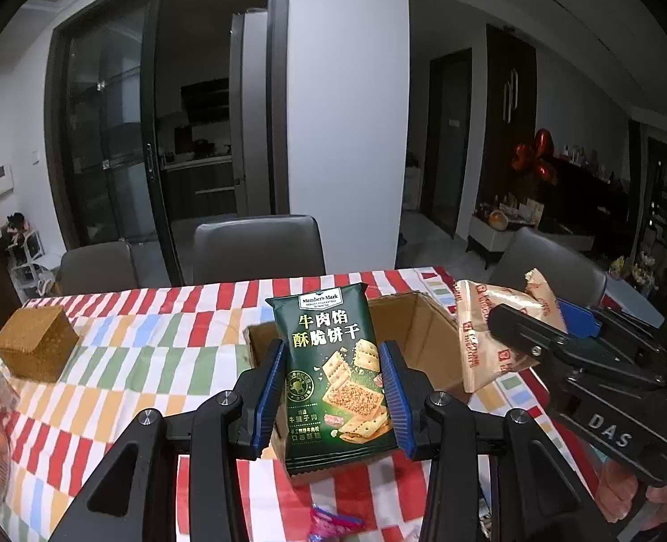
### Along the viewing direction, how far away is the surface at (x=224, y=116)?
Options: 5 feet | 1 foot | 9 feet | 2 feet
9 feet

### What is the depth value of the surface at (x=165, y=203)?
Options: 4 feet | 3 feet
4 feet

### Which lies at the greater depth: the surface at (x=338, y=42) or the surface at (x=432, y=114)?
Options: the surface at (x=432, y=114) | the surface at (x=338, y=42)
the surface at (x=432, y=114)

### what's the real distance the surface at (x=289, y=145) to the surface at (x=432, y=114)
Options: 1 foot | 9 feet | 2 feet | 5 feet
9 feet

### How much distance separates the camera from the surface at (x=289, y=145) in feet? Roughly is fine.
4 feet

### how far apart the surface at (x=165, y=203) and the surface at (x=338, y=42)
Options: 1 foot | 3 feet | 4 feet | 2 feet
4 feet

